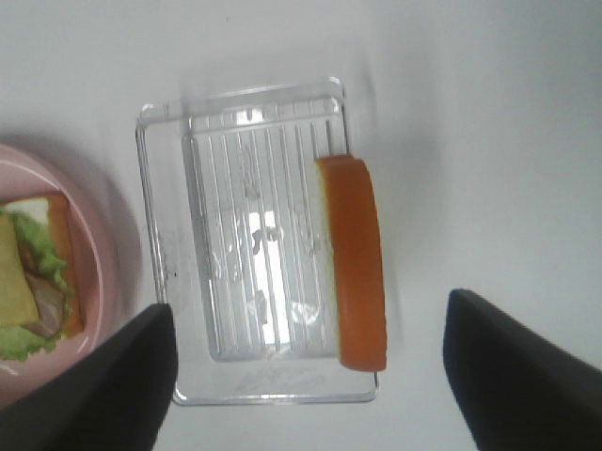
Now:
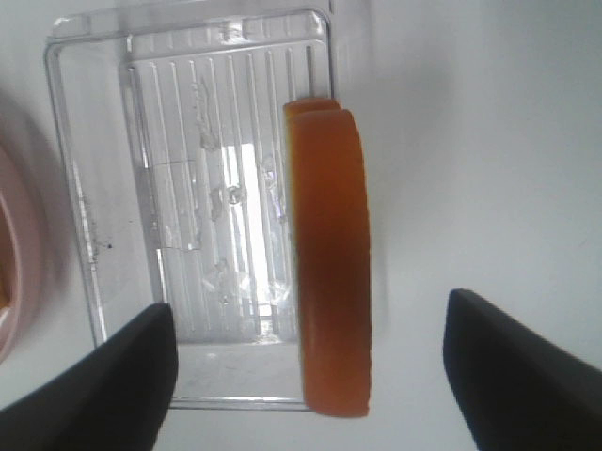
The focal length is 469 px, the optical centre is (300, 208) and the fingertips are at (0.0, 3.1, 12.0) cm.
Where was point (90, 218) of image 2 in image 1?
[163, 251]
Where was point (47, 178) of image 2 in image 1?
[122, 225]
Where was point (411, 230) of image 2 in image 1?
[416, 261]
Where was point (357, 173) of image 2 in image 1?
[370, 198]
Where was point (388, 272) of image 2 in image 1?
[399, 298]
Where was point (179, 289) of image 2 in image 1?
[226, 312]
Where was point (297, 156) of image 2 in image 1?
[329, 187]
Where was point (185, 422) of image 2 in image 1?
[235, 416]
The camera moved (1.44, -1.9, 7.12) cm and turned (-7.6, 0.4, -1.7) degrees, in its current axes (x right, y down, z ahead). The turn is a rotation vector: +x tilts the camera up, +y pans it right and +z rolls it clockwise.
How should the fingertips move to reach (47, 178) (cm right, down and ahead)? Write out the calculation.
In image 1: (122, 225)
Lens distortion: small
With the camera's turn undone = (122, 225) rotated by (7.6, -0.4, 1.7) degrees = (118, 157)
Disparity in x = 118 - 47 = 71 px
Pixels from centre = 118 - 300 = -182 px
Depth = (focal length * move right - pixels from centre * move ahead) / disparity = (469 * 1.44 - (-182) * 7.12) / 71 = (675.36 - (-1295.84)) / 71 = 1971.2 / 71 = 27.8 cm
Right of the camera: about -14.8 cm
Down from the camera: about -1.7 cm
From the fingertips = (right, down, depth) - fingertips = (-14.8, -1.7, 27.8) - (0.0, 3.1, 12.0) = (-14.8, -4.8, 15.8) cm
Between the fingers? no
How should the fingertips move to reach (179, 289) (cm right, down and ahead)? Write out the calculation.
In image 1: (226, 312)
Lens distortion: small
With the camera's turn undone = (226, 312) rotated by (7.6, -0.4, 1.7) degrees = (222, 246)
Disparity in x = 222 - 179 = 43 px
Pixels from centre = 222 - 300 = -78 px
Depth = (focal length * move right - pixels from centre * move ahead) / disparity = (469 * 1.44 - (-78) * 7.12) / 43 = (675.36 - (-555.36)) / 43 = 1230.72 / 43 = 28.6 cm
Right of the camera = (x - centre x) * depth / focal length = (179 - 300) * 28.6 / 469 = -7.4 cm
Down from the camera = (y - centre y) * depth / focal length = (289 - 208) * 28.6 / 469 = 4.9 cm
From the fingertips = (right, down, depth) - fingertips = (-7.4, 4.9, 28.6) - (0.0, 3.1, 12.0) = (-7.4, 1.8, 16.6) cm
Between the fingers? no
